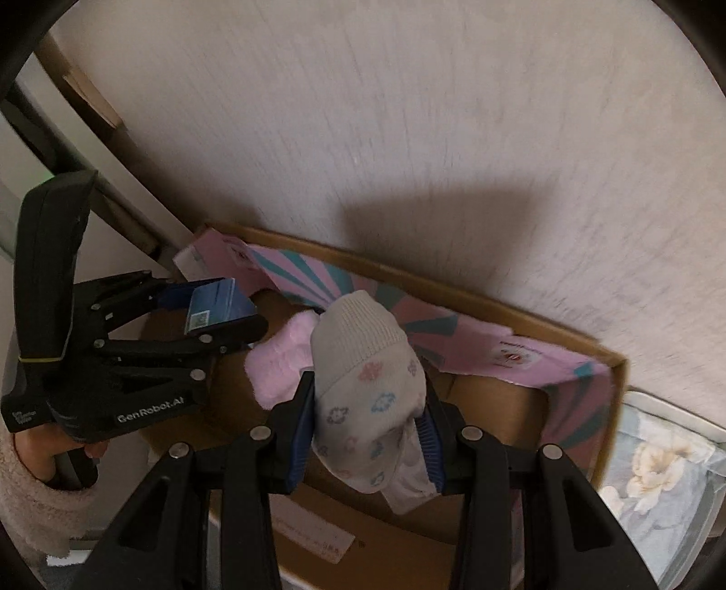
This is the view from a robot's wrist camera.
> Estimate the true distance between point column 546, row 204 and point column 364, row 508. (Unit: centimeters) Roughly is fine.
From point column 546, row 204 to point column 364, row 508 it is 22 cm.
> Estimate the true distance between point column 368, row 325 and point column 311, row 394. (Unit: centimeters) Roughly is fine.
From point column 368, row 325 to point column 311, row 394 it is 3 cm.
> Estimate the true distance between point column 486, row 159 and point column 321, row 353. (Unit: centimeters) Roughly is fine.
From point column 486, row 159 to point column 321, row 353 it is 9 cm.
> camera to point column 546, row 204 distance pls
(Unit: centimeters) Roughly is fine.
The z-distance from the camera to point column 546, row 204 is 7 cm.
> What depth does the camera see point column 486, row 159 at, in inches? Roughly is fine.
The camera is separated from point column 486, row 159 by 3 in.
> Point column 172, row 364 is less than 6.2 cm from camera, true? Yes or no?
No.
